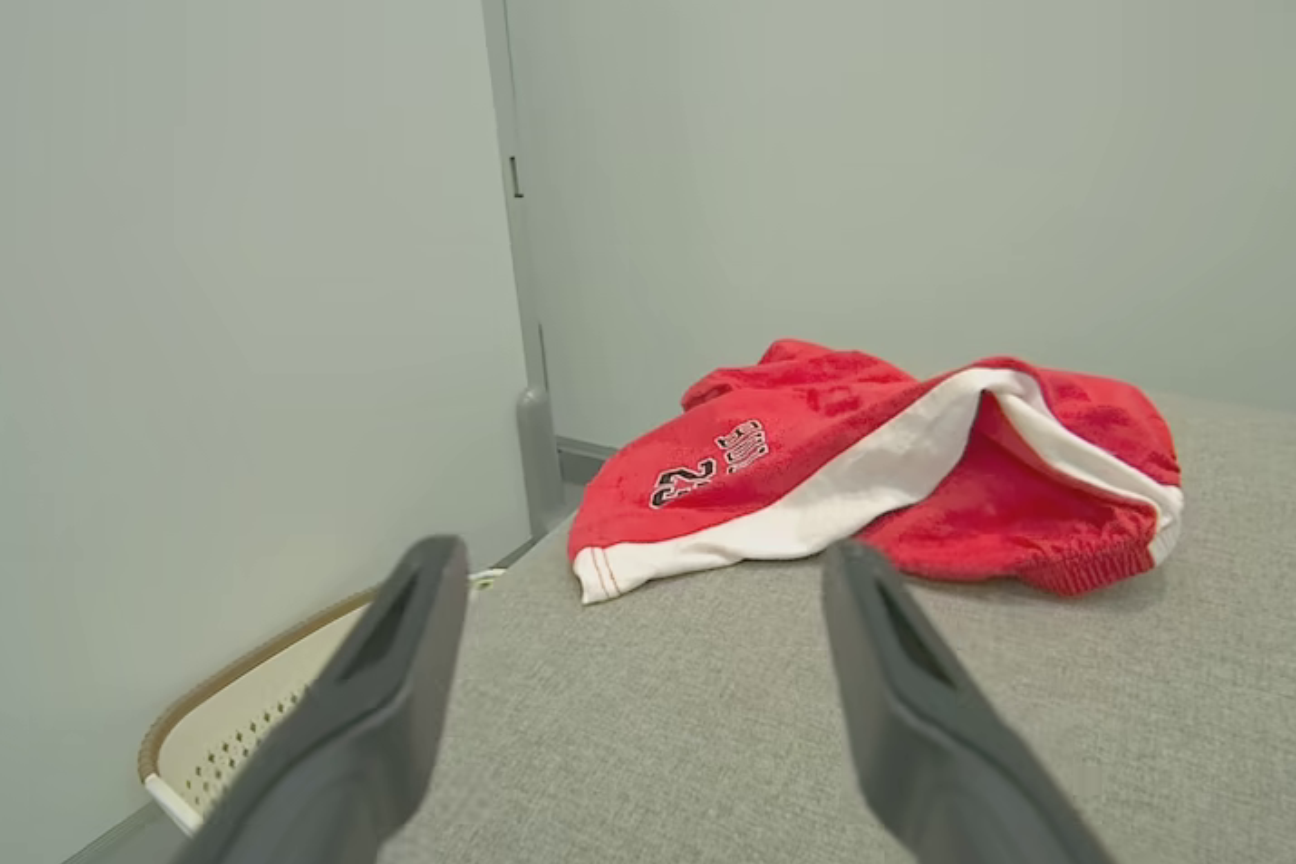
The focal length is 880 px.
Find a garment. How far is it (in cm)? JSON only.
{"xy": [999, 470], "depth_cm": 33.9}
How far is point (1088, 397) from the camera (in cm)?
32.9
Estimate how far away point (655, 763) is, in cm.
29.3
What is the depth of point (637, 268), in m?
1.008
